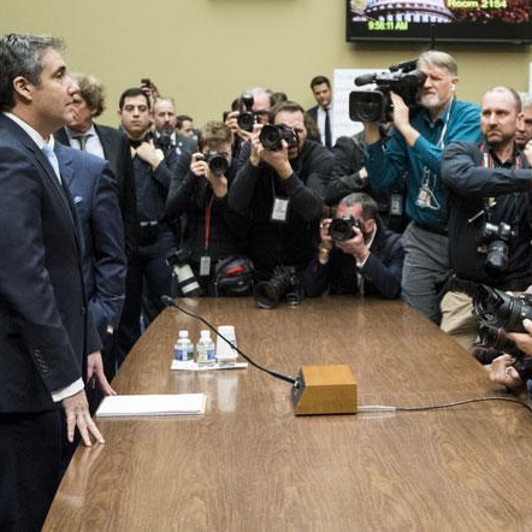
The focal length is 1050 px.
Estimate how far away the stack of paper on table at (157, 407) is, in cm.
238.9
